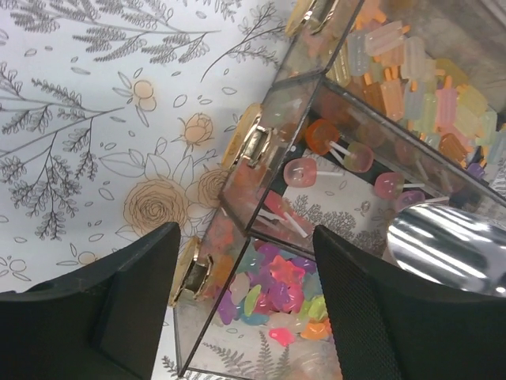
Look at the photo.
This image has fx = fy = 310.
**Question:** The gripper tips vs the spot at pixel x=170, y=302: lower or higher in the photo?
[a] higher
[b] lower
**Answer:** [a] higher

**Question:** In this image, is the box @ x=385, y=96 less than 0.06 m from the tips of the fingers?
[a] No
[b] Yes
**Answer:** [a] No

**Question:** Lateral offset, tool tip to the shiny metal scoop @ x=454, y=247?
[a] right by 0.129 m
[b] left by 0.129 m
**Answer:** [a] right by 0.129 m

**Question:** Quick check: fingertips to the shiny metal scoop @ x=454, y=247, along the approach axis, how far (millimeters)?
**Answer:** 14 mm.

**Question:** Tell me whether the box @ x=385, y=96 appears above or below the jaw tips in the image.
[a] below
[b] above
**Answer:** [b] above

